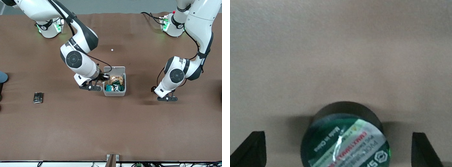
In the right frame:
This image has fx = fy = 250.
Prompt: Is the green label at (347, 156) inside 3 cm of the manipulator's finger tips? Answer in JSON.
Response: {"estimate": true}

